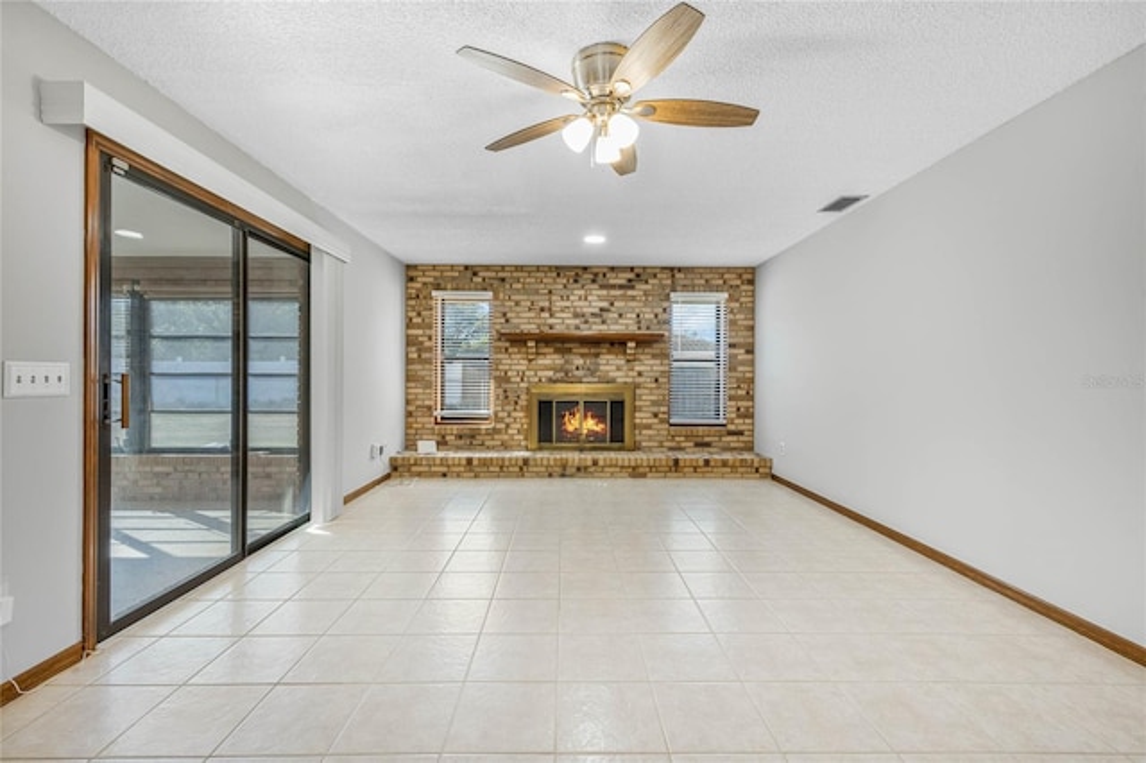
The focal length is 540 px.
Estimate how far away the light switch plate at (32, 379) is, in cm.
194.7
